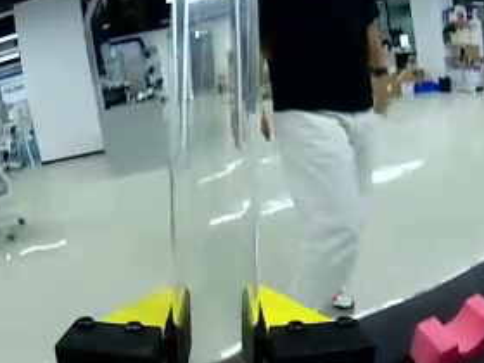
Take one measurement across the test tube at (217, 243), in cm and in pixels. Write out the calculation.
Real size ~ 2.1 cm
Edge pixels: (173, 243), (254, 243)
Size in pixels = 254 - 173 = 81 px
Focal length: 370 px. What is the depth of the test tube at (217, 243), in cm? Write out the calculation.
Depth = focal length * real size / size in pixels = 370 * 2.1 / 81 = 9.6 cm
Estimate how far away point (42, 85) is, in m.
4.41
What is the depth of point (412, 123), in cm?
406.2
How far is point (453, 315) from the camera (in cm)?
29.6
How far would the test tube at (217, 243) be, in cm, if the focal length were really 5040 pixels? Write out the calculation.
Depth = focal length * real size / size in pixels = 5040 * 2.1 / 81 = 130.7 cm
